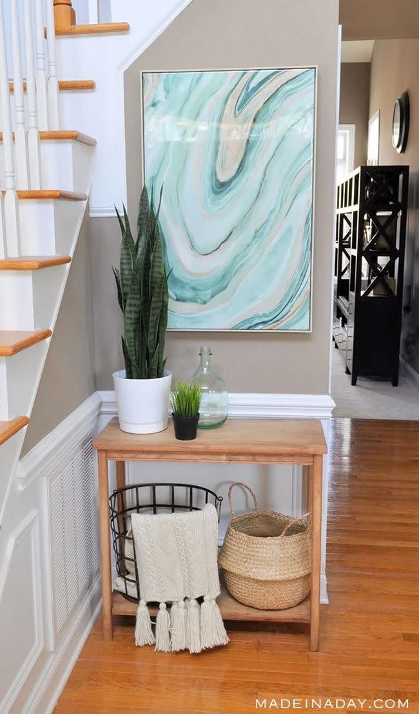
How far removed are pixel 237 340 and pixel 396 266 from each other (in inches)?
172

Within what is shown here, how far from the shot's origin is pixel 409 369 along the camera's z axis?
575 centimetres

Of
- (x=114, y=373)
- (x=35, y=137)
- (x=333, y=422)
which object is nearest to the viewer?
(x=35, y=137)

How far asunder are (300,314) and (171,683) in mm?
1159

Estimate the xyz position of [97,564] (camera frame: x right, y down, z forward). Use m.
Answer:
(-0.38, 0.71, 2.37)

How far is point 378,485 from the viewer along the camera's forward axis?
11.2 ft

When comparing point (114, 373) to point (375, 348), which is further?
point (375, 348)

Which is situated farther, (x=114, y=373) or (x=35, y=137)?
(x=114, y=373)

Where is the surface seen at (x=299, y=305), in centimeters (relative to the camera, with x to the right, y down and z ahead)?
(29, -17, 222)

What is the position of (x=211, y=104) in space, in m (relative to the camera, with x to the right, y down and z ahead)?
(0.01, -0.77, 2.13)

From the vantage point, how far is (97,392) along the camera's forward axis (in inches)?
92.5

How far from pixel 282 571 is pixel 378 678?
39cm

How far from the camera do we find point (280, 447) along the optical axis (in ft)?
6.56

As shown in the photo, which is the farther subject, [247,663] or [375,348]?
[375,348]

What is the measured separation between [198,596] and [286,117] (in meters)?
1.47

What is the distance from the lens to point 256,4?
2098 mm

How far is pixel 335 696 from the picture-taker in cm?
190

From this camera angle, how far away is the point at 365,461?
3.76 metres

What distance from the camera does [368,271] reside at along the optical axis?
19.5ft

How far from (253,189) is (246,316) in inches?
15.7

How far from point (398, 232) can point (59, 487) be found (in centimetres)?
452

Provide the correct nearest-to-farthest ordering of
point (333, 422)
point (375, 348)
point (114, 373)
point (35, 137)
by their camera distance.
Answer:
point (35, 137), point (114, 373), point (333, 422), point (375, 348)

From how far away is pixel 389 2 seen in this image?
427cm
